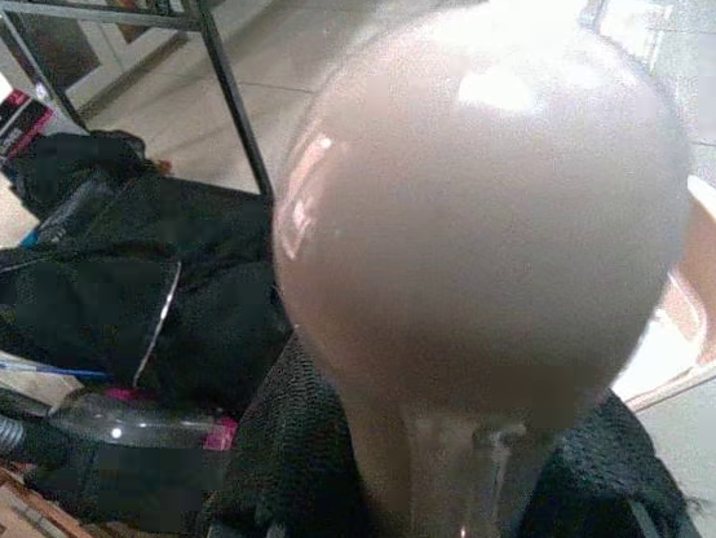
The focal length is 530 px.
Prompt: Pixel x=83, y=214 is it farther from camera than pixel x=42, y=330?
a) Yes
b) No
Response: a

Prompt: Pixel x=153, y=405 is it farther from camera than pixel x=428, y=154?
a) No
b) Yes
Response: b

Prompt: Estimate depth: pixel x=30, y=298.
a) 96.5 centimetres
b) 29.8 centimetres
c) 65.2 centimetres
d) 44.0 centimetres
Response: c

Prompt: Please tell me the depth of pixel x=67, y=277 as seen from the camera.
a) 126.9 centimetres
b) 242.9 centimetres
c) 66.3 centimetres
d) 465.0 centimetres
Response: c

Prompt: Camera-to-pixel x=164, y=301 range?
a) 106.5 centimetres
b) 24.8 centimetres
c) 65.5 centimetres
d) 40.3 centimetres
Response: c

